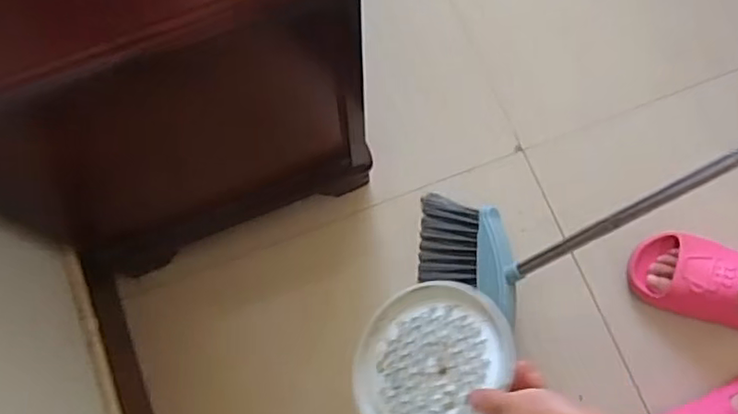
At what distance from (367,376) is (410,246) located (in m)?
0.346

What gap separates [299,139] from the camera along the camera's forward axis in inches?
30.80

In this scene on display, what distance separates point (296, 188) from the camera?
0.798 metres

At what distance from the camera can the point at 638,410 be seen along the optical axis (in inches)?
35.32

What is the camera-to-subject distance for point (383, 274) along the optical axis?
99.6cm

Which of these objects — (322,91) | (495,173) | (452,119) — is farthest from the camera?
(452,119)

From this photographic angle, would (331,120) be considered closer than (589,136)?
Yes

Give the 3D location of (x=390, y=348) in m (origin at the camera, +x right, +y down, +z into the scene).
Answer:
(0.019, 0.128, 0.553)

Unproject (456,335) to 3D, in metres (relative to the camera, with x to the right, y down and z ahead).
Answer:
(0.075, 0.110, 0.523)

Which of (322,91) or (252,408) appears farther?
(252,408)

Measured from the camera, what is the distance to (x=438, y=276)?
0.835 m

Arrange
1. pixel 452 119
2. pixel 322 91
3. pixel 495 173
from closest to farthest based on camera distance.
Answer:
pixel 322 91
pixel 495 173
pixel 452 119

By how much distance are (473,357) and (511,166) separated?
1.415ft

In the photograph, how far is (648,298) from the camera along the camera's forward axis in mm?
830

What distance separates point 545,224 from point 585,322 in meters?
0.209

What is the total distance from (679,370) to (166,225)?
711mm

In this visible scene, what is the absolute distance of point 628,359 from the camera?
84.9 centimetres

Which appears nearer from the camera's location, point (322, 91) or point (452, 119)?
point (322, 91)

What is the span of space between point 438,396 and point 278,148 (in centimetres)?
39.5

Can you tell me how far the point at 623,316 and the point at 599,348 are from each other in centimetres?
10.7

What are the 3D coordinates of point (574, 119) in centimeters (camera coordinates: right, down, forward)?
(30.9, -13.2, 92.7)

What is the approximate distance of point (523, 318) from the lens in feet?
3.216

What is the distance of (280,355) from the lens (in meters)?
0.998
